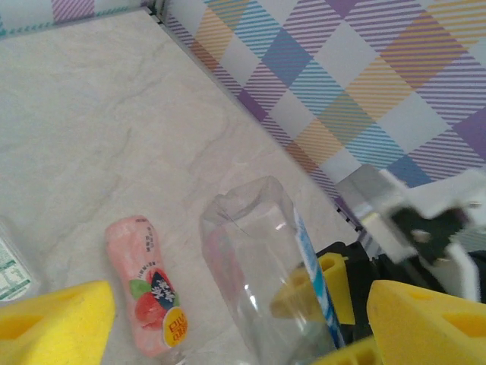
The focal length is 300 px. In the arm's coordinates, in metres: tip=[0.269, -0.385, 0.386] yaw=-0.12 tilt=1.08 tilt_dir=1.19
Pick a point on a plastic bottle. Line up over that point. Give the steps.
Plastic bottle: pixel (255, 239)
Going straight down, the gripper lands at: (114, 353)
Gap right in the picture ≈ 0.026 m
Gap up in the picture ≈ 0.037 m
Picture right, in the arm's axes = (cos(yaw), sin(yaw)) = (cos(-0.12), sin(-0.12)) = (0.993, -0.120)
Picture up, in the arm's axes = (-sin(yaw), cos(yaw)) = (0.120, 0.993)
Move = gap right · picture right + gap up · picture up = 0.026 · (0.993, -0.120) + 0.037 · (0.120, 0.993) = (0.030, 0.034) m
New position = tip + move = (0.269, -0.385) + (0.030, 0.034) = (0.299, -0.351) m
Distance to move = √(0.030² + 0.034²) = 0.045 m
Lined up to begin with (within 0.02 m)? 0.045 ≥ 0.02, so no
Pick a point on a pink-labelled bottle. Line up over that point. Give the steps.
Pink-labelled bottle: pixel (157, 317)
Going straight down, the gripper lands at: (114, 353)
Gap right in the picture ≈ 0.035 m
Gap up in the picture ≈ 0.035 m
Picture right, in the arm's axes = (cos(yaw), sin(yaw)) = (cos(-0.12), sin(-0.12)) = (0.993, -0.120)
Picture up, in the arm's axes = (-sin(yaw), cos(yaw)) = (0.120, 0.993)
Move = gap right · picture right + gap up · picture up = 0.035 · (0.993, -0.120) + 0.035 · (0.120, 0.993) = (0.039, 0.031) m
New position = tip + move = (0.269, -0.385) + (0.039, 0.031) = (0.308, -0.354) m
Distance to move = √(0.039² + 0.031²) = 0.050 m
Lined up to begin with (within 0.02 m)? 0.050 ≥ 0.02, so no
